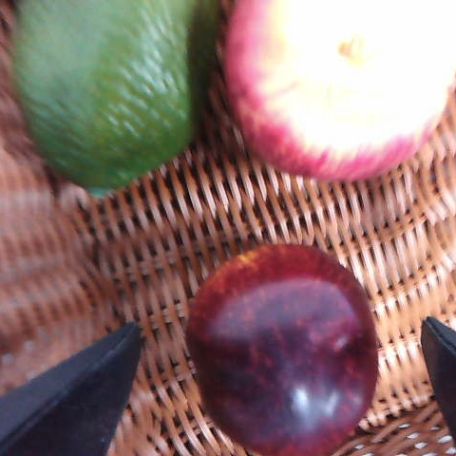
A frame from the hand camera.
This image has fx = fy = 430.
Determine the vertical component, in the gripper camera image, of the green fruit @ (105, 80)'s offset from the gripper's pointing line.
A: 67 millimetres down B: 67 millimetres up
B
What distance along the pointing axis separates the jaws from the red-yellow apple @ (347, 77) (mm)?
13 millimetres
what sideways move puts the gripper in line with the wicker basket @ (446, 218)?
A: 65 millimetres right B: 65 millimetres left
A
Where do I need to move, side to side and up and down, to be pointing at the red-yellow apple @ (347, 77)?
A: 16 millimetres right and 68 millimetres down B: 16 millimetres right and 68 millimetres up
B
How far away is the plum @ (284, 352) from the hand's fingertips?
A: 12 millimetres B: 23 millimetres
A
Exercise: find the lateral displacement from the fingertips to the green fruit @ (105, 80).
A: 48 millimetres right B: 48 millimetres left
B
